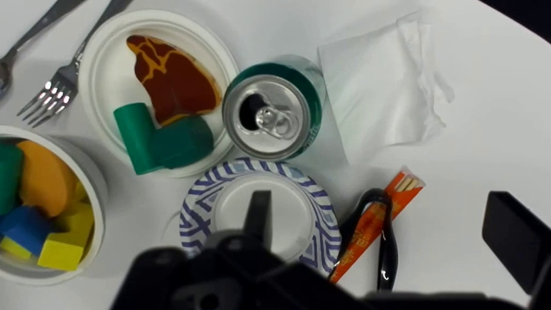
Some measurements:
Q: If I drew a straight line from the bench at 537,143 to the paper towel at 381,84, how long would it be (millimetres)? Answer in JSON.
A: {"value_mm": 160}
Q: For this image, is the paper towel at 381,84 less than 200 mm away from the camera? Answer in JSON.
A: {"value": false}
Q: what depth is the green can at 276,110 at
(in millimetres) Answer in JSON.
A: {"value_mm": 242}
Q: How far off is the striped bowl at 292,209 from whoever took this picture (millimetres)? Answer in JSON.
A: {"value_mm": 390}
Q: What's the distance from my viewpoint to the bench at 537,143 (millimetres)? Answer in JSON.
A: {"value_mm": 344}
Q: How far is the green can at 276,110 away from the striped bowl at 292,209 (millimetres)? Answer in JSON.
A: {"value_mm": 169}
